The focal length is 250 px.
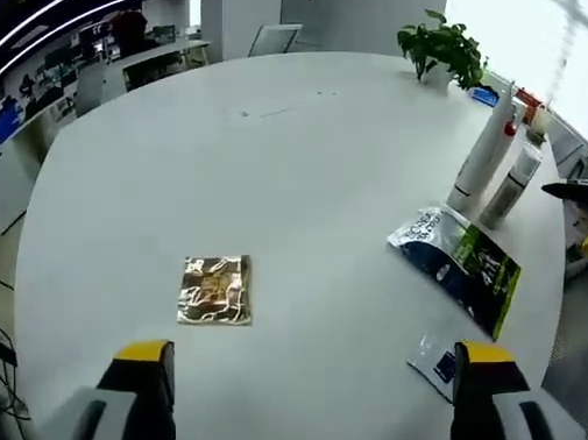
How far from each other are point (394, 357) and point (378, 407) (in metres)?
0.04

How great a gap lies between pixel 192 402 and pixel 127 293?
0.12m

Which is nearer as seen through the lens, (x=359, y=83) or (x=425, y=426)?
(x=425, y=426)

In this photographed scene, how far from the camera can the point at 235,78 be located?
2.009ft

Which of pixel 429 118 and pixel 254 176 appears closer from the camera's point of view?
pixel 254 176

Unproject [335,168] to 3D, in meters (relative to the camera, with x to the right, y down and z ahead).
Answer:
(0.055, -0.069, 0.316)

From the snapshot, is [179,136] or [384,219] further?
[179,136]

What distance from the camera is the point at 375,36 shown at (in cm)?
200.8

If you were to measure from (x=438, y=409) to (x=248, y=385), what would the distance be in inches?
5.95

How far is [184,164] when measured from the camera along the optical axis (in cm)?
31.8

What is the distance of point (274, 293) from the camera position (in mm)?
198

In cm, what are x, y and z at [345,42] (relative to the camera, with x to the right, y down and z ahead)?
(55.4, -211.2, 230.3)

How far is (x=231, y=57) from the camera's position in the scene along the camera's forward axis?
7.283 ft

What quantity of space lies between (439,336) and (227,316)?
0.596 feet

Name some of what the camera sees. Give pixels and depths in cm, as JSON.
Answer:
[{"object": "dark green pouch", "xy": [458, 263], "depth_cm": 21.4}, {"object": "white tabletop", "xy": [283, 167], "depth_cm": 31.5}, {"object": "gold sachet", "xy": [214, 290], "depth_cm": 19.7}]

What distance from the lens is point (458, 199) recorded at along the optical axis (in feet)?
0.85

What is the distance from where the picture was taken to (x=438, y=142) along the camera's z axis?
404mm

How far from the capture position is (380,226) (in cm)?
25.1
